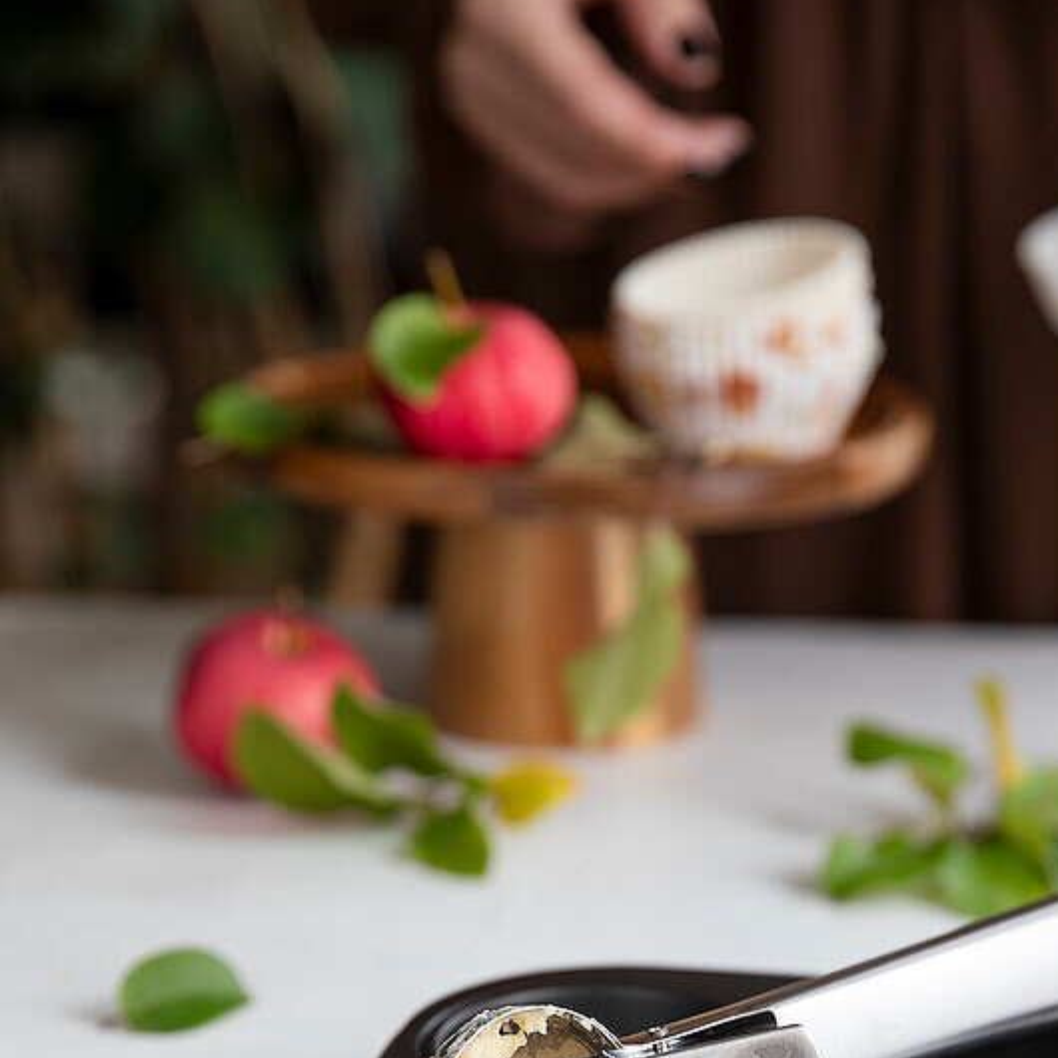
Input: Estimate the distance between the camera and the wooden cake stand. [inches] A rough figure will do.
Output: 39
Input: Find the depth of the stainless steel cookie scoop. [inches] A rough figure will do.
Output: 27
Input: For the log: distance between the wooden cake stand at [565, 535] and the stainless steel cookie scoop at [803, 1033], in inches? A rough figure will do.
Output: 13
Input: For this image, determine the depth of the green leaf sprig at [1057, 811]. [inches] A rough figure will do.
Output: 35
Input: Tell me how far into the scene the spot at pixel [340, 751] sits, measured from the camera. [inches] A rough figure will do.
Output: 37
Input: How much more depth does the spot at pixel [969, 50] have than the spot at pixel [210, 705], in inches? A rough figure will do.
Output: 6
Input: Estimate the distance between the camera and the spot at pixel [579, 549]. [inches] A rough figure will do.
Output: 39
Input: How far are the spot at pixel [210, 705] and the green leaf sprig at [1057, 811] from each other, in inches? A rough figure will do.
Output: 8
